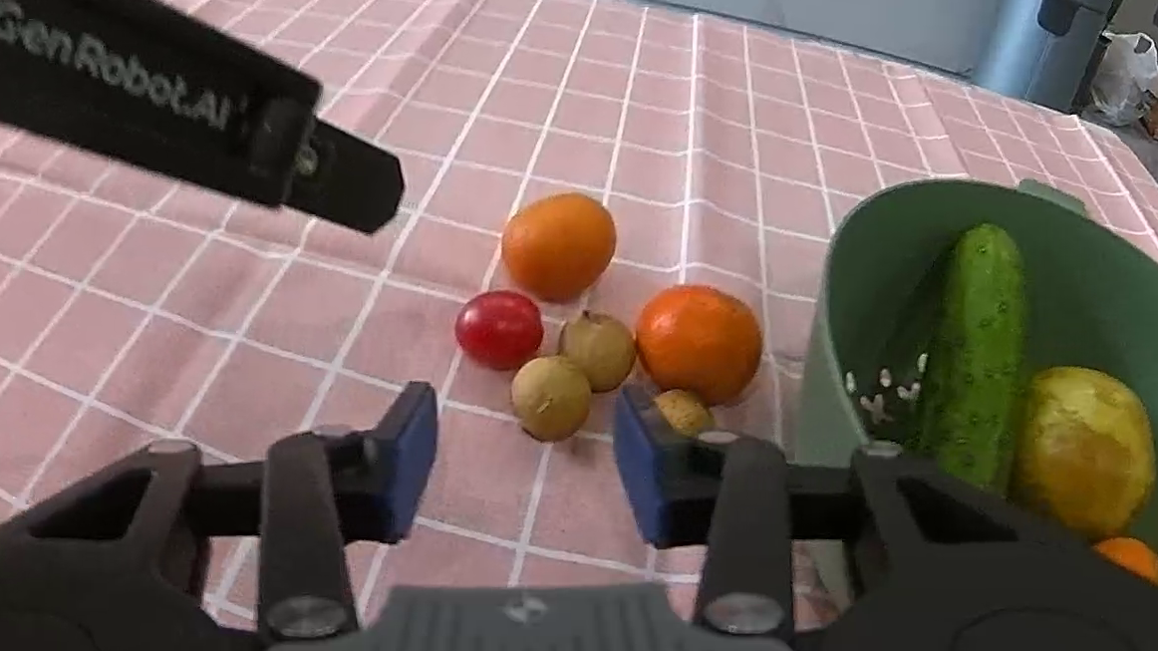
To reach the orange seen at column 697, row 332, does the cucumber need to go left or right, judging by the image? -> Left.
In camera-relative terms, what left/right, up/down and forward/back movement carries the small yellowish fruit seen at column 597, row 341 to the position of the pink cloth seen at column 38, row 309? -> 0.220 m to the left, 0.005 m up and 0.005 m forward.
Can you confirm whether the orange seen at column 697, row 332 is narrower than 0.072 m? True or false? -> True.
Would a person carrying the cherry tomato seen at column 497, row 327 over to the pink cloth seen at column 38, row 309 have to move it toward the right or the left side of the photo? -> Left.
